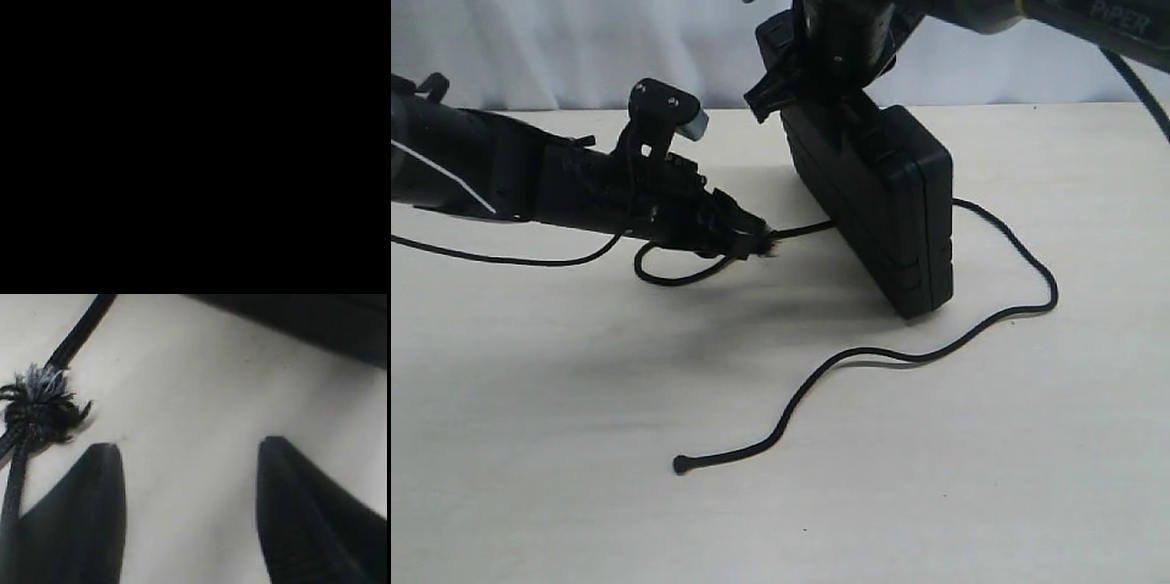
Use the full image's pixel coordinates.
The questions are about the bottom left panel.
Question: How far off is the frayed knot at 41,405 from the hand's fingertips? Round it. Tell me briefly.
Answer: Looks like 5 inches.

